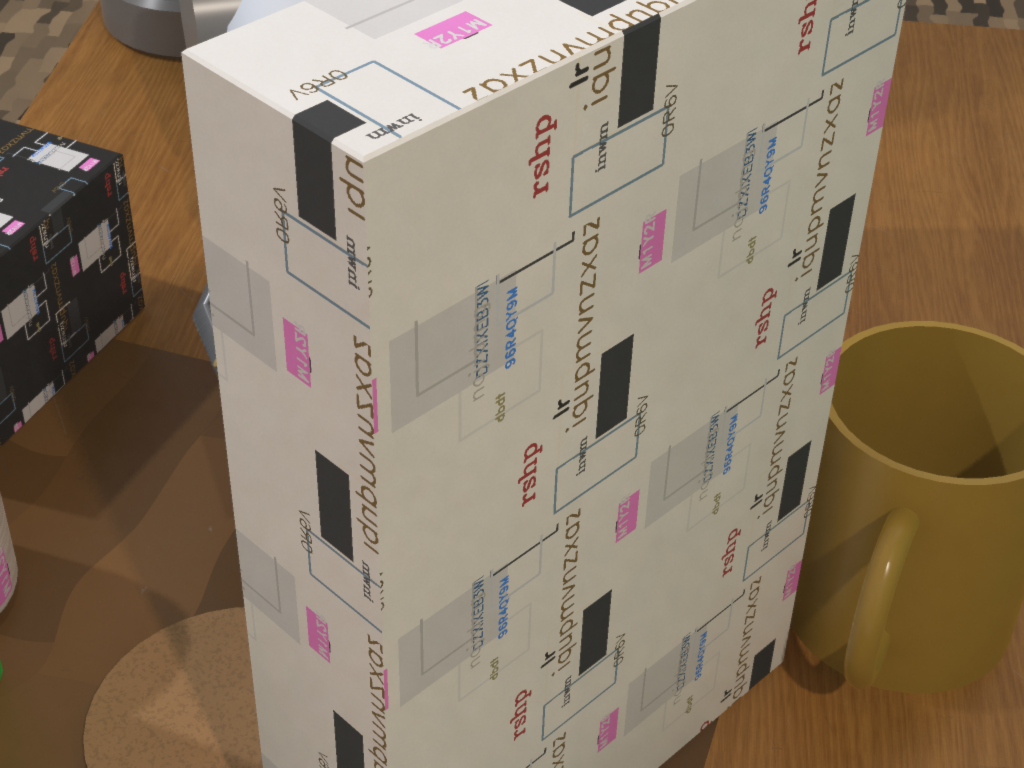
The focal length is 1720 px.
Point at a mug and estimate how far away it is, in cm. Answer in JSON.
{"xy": [916, 516], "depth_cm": 54.9}
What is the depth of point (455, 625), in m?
0.432
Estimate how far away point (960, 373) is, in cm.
61.0
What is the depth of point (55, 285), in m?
0.692
